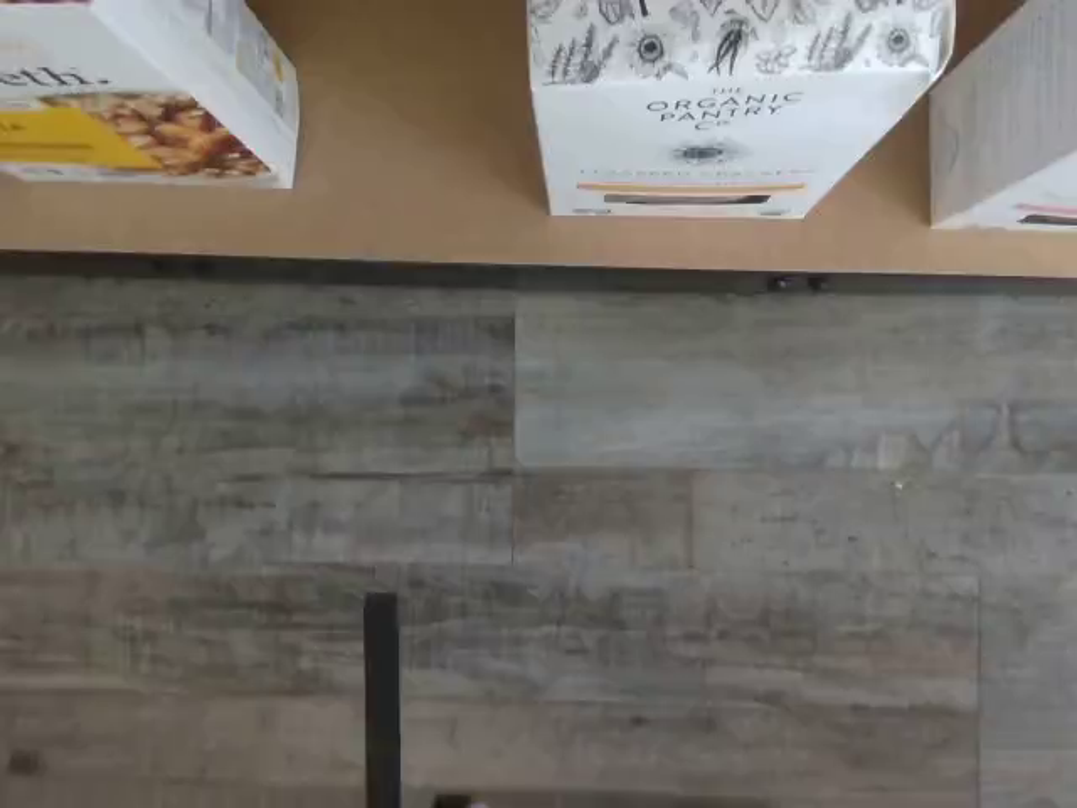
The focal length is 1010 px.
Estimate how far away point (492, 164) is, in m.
0.483
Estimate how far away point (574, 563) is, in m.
0.549
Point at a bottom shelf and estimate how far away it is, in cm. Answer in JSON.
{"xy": [419, 211], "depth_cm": 48.3}
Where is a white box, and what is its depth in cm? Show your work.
Position in the image: (699, 103)
Endpoints: (534, 110), (909, 110)
Span in pixels = 909 - 534 = 375 px
Real span: about 12.1 cm
Distance from the camera = focal length * real span / span in pixels = 1010 * 12.1 / 375 = 32.6 cm
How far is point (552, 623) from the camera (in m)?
0.549
